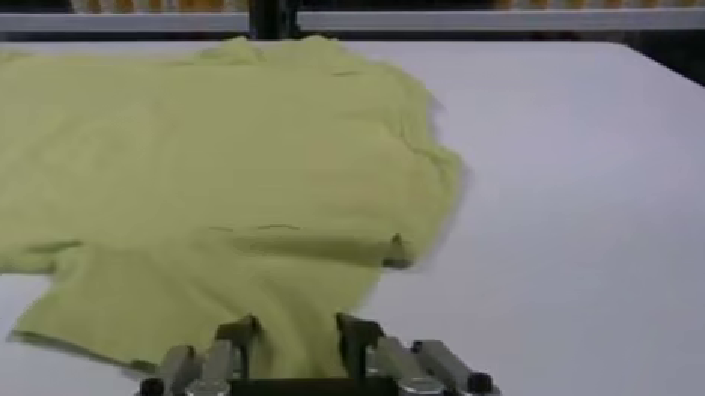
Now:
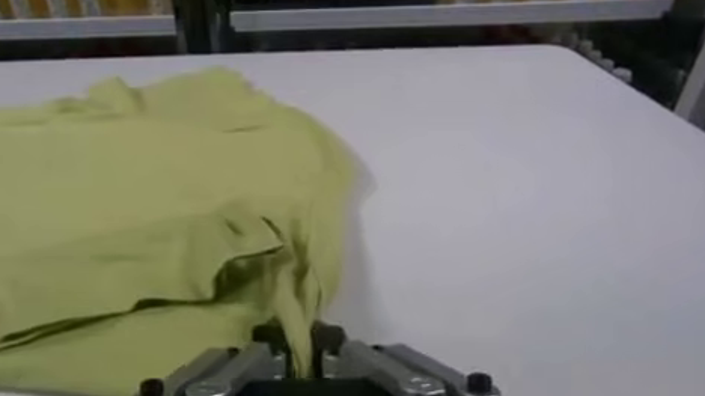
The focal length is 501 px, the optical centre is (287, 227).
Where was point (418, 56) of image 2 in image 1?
[483, 47]
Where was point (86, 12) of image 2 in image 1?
[166, 8]
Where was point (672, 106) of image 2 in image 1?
out of view
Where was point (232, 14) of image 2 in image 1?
[299, 13]
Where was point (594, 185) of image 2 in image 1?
[645, 147]
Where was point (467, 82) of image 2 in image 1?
[530, 68]
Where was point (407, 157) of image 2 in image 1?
[481, 121]
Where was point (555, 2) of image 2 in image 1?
[609, 10]
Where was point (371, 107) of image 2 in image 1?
[445, 85]
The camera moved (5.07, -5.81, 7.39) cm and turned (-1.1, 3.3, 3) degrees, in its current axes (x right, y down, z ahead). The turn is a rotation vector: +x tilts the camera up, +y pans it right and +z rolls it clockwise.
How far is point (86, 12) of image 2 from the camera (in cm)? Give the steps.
In image 1: (166, 8)
Lens distortion: small
Without the rotation = (166, 8) rotated by (1.1, -3.3, -3) degrees = (122, 0)
Parallax in x = 122 − 86 = 36 px
Pixels from centre = 122 − 287 = -165 px
Depth = (focal length × move right − pixels from centre × move ahead) / parallax = (501 × 5.07 − (-165) × 7.39) / 36 = (2540.07 − (-1219.35)) / 36 = 3759.42 / 36 = 104.4 cm
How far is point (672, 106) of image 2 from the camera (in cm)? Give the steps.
In image 1: out of view, so can't triangulate
Depth by eye ≈ 99.3 cm
